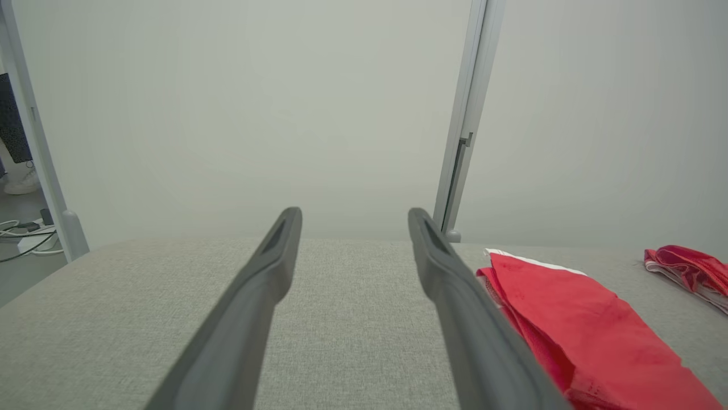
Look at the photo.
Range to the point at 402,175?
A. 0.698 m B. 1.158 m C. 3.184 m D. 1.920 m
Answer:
A
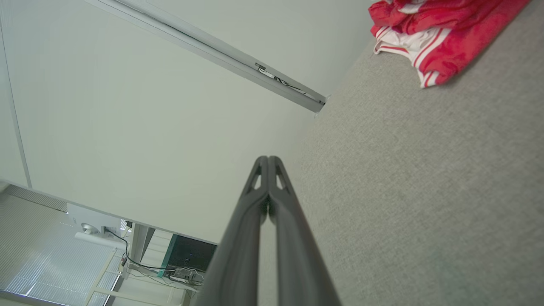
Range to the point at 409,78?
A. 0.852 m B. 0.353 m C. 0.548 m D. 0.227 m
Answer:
D
